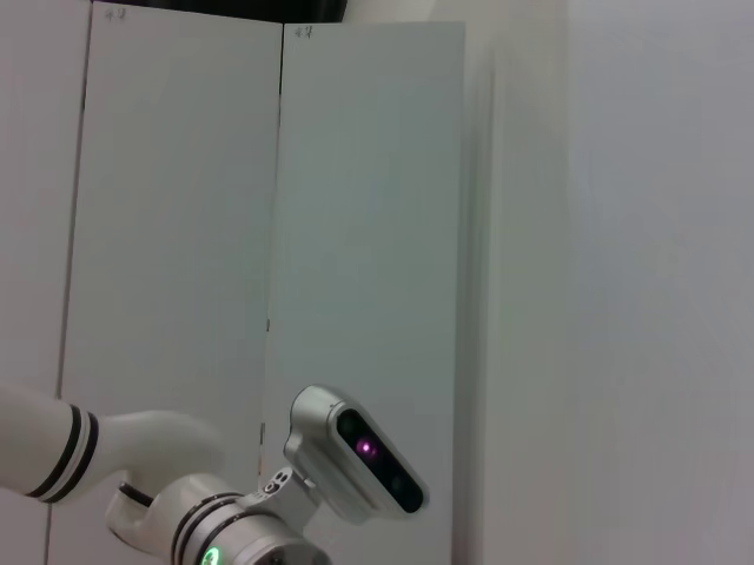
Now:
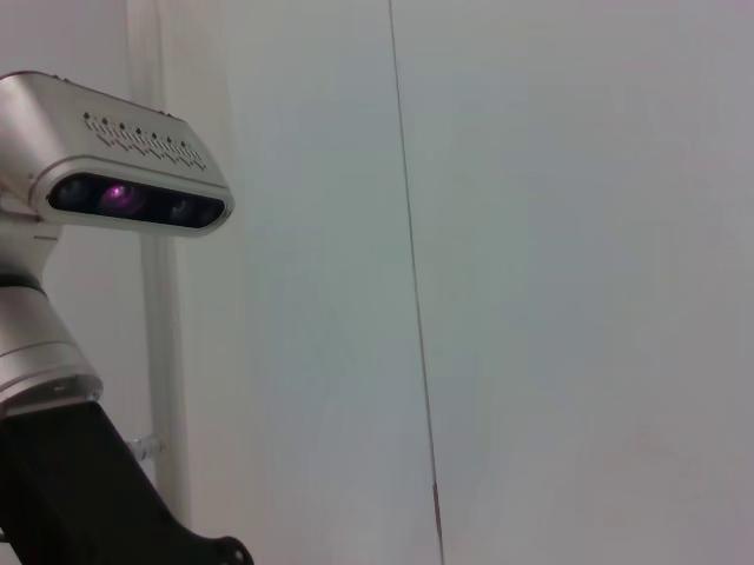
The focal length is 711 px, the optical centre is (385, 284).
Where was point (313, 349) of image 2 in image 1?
[649, 413]
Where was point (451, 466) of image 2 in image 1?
out of view
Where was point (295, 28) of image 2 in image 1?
[657, 71]
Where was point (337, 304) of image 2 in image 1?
[685, 369]
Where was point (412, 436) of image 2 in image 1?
out of view
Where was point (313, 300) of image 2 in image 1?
[653, 361]
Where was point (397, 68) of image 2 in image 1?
out of view
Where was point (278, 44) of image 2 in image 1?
[634, 88]
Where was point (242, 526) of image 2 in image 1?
out of view
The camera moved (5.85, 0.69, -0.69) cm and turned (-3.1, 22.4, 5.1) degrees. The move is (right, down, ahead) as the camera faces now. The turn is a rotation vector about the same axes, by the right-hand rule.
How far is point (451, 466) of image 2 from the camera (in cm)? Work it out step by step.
In image 1: out of view, so can't triangulate
Depth ≈ 58.9 cm
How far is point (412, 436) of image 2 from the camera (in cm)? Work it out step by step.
In image 1: out of view, so can't triangulate
Depth ≈ 64.0 cm
